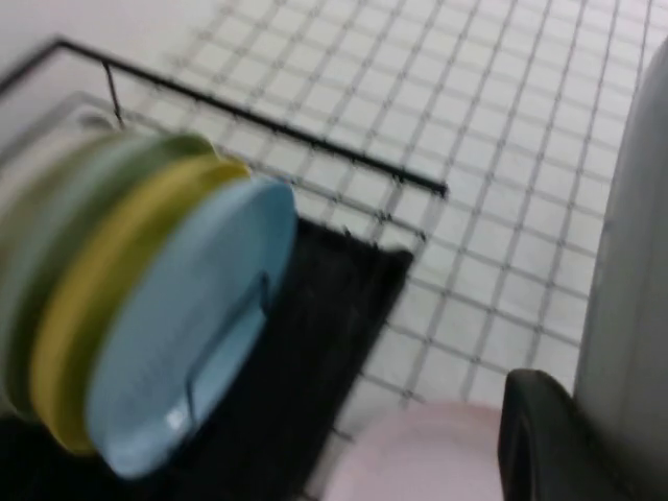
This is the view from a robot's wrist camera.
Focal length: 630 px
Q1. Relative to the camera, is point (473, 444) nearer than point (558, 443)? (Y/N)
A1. N

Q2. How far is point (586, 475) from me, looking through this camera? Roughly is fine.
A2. Looks like 8cm.

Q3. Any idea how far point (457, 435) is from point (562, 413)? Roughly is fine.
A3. It comes to 32cm.

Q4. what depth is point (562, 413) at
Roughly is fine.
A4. Depth: 9cm.

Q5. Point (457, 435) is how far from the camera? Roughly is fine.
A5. It's 40cm away.

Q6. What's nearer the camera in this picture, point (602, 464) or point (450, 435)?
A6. Point (602, 464) is nearer.

